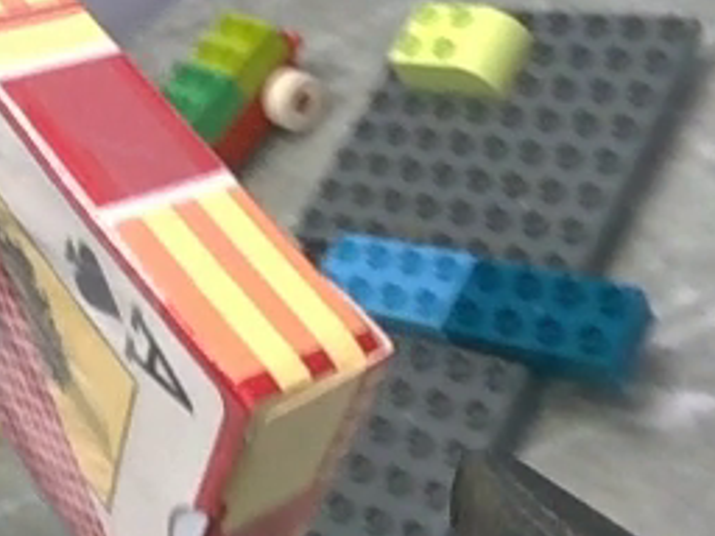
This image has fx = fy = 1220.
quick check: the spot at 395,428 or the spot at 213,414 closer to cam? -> The spot at 213,414
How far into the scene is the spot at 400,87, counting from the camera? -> About 0.539 metres
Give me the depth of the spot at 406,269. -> About 0.465 metres
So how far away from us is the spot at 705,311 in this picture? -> About 0.444 metres
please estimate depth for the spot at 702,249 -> About 0.459 metres
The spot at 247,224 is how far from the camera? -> About 0.147 metres
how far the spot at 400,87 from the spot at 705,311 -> About 0.168 metres
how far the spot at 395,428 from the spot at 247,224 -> About 0.300 metres
